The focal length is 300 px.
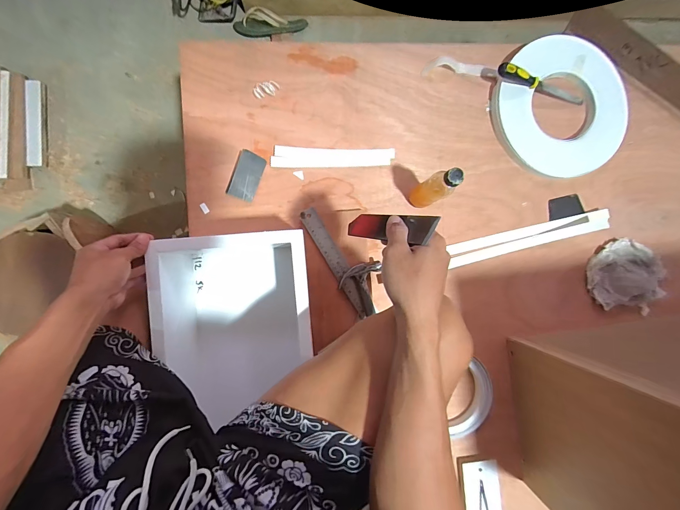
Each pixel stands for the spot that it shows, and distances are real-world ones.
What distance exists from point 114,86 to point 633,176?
5.439 ft

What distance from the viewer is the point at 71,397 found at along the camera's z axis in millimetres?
371

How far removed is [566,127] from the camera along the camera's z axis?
74.9 centimetres

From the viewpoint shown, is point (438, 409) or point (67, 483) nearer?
point (438, 409)

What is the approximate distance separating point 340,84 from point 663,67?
81.2cm

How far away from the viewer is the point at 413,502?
268 mm

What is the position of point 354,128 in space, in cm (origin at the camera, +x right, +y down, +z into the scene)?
(3.3, -29.4, 69.5)

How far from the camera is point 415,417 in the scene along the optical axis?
28.8 centimetres

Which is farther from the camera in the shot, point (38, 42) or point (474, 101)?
point (38, 42)

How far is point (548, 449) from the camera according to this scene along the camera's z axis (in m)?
0.612

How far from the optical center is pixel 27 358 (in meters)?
0.297

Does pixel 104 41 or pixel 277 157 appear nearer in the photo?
pixel 277 157

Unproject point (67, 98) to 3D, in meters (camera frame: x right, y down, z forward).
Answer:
(-0.977, -0.560, 1.068)

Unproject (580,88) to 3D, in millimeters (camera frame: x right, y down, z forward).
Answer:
(594, -412, 736)

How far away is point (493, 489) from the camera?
0.679 m

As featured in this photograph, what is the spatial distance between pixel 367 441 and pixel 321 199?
48.8cm

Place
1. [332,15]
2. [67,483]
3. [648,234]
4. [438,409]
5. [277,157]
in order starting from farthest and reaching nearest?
[332,15] → [648,234] → [277,157] → [67,483] → [438,409]

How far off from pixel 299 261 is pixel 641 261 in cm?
88.1

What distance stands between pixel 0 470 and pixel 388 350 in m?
0.359

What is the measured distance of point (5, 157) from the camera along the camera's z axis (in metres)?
0.980

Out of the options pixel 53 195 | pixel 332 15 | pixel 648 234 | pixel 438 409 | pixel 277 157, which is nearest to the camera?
pixel 438 409

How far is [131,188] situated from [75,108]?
1.146ft

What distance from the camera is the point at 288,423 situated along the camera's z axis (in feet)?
1.157
